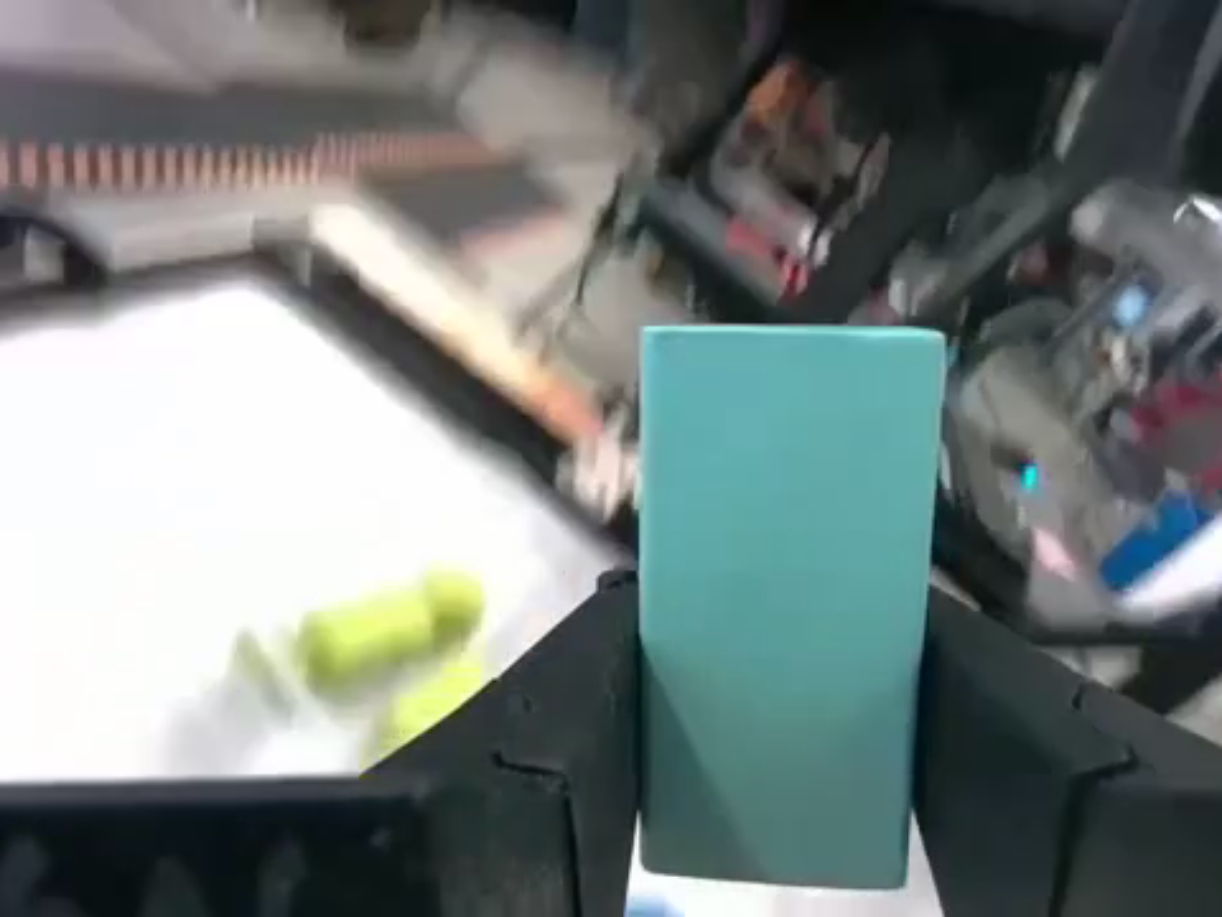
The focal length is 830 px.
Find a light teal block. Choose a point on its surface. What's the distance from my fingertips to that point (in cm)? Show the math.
Where the fingertips would meet: at (768, 610), depth ≈ 11.0 cm
Light teal block: at (790, 411), depth ≈ 8.3 cm
Ahead = object depth − fingertip depth = 8.3 − 11.0 = -2.7 cm
Right of the fingertips ≈ 0.0 cm
Down from the fingertips ≈ -2.5 cm
Total distance = √(ahead² + right² + down²) = √((-2.7)² + 0.0² + (-2.5)²) = 3.7 cm
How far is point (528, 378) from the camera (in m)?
0.746
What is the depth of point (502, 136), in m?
3.999
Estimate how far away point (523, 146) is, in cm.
409.1
